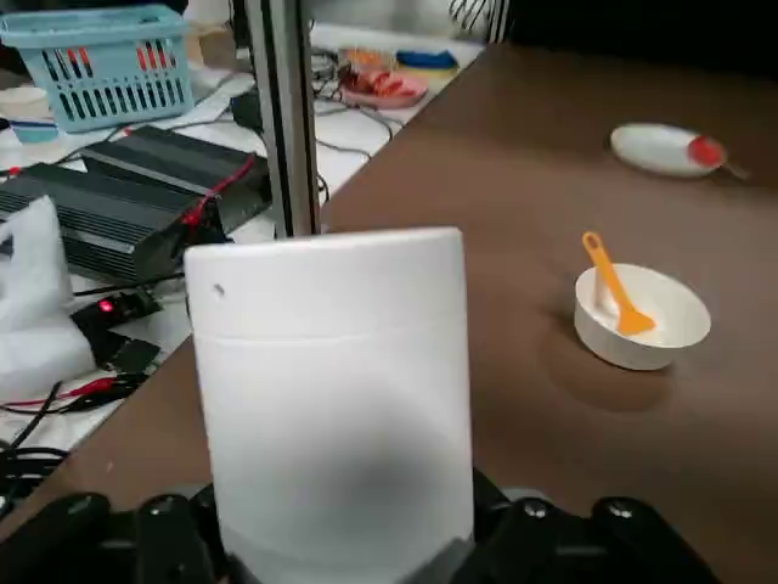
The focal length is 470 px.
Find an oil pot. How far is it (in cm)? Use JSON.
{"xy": [340, 389], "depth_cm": 8.2}
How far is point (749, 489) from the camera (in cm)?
35.3
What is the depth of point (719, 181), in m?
0.77
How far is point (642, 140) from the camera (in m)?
0.86
